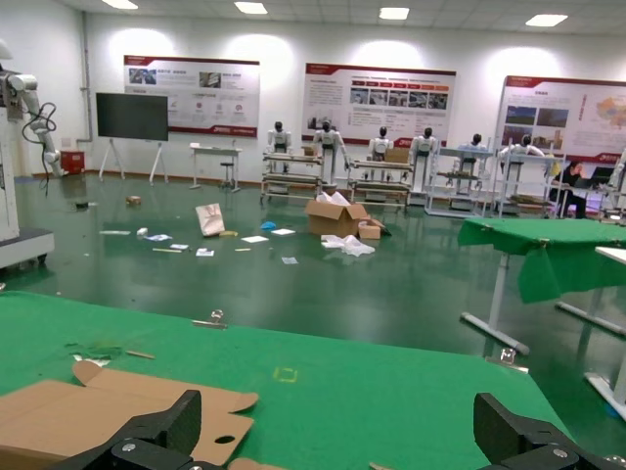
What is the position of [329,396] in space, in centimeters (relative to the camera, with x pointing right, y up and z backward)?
(2.2, -25.4, -61.2)

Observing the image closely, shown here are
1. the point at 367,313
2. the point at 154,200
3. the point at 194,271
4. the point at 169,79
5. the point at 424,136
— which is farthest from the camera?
the point at 169,79

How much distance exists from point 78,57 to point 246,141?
3.472 metres

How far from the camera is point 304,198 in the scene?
6.587 meters

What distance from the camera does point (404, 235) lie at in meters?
4.758

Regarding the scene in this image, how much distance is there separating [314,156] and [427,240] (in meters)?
2.686

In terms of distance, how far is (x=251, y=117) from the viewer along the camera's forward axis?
710.0 cm

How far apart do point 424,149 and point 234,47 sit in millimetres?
3842

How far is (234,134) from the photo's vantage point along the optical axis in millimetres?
7200

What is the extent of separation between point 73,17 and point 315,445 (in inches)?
347.38

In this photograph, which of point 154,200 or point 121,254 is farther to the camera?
point 154,200

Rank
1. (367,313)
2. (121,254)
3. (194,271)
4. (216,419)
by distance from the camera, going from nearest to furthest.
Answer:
1. (216,419)
2. (367,313)
3. (194,271)
4. (121,254)

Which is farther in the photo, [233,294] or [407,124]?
[407,124]

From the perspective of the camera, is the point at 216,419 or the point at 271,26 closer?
the point at 216,419

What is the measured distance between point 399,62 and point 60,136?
626.8 cm

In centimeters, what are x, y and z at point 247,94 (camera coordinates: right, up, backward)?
(-123.0, 261.8, -700.2)

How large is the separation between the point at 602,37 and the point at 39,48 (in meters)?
9.197

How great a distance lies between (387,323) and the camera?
2616 millimetres

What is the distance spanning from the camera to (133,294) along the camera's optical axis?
2763 mm

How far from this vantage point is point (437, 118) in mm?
6641

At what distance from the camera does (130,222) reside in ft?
15.016

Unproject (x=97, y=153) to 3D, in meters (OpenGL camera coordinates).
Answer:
(-4.269, 1.651, -7.452)

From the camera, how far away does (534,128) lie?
6.310 metres
